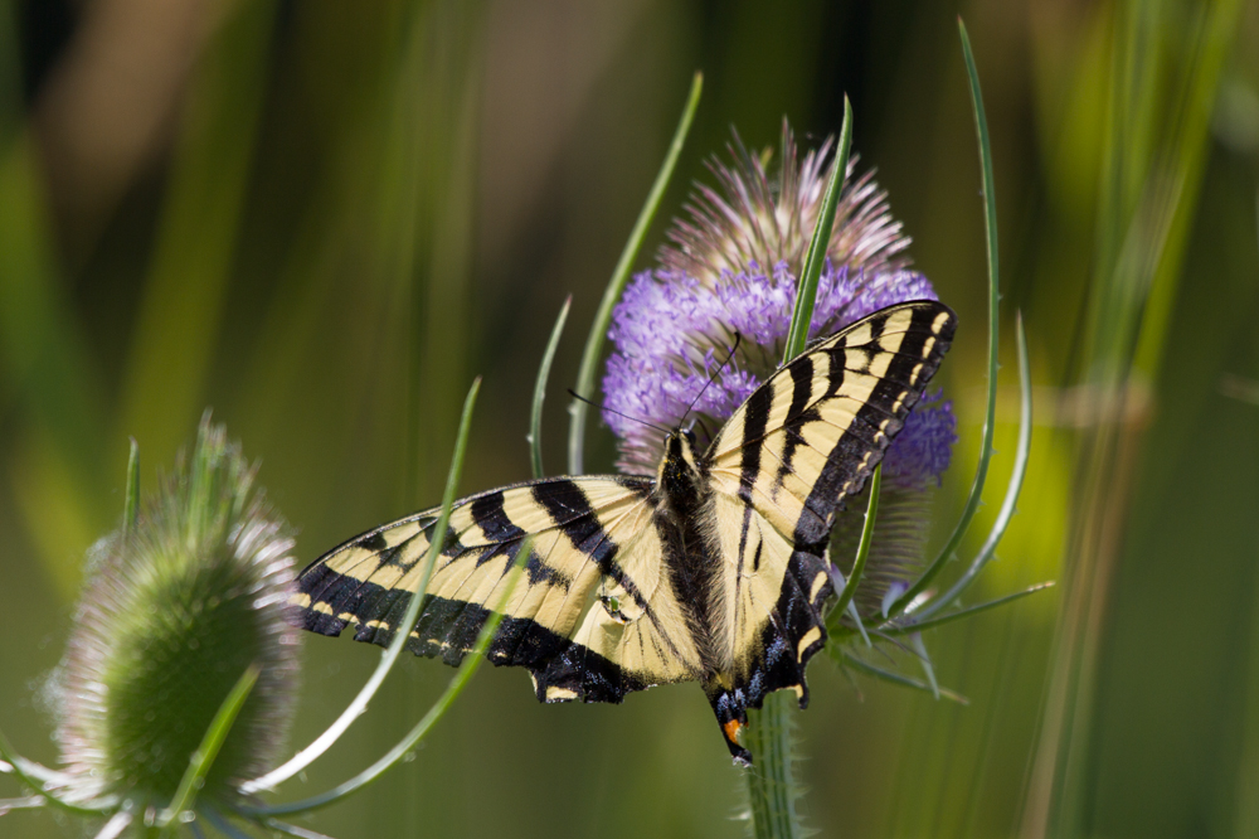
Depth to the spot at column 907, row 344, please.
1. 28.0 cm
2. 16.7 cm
2.
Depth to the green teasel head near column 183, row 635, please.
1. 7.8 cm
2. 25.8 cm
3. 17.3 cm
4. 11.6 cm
3.
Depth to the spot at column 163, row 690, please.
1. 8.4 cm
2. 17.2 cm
2.
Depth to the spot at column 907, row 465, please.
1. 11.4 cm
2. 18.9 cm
2.
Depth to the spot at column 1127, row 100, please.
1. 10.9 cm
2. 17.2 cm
2.
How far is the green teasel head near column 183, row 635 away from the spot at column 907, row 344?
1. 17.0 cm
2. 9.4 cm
2.
